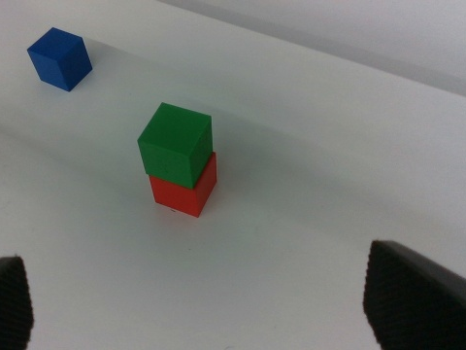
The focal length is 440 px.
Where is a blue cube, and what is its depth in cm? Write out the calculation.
Pixel: (61, 58)
Endpoints: (42, 37), (80, 80)
Apparent size = sqrt((80 - 42)^2 + (80 - 37)^2) = 57 px
Real size: about 6.9 cm
Depth = focal length * real size / apparent size = 440 * 6.9 / 57 = 53.3 cm
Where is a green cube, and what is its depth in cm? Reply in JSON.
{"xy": [175, 142], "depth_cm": 37.8}
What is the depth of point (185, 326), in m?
0.387
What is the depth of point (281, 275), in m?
0.405
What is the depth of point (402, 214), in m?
0.431
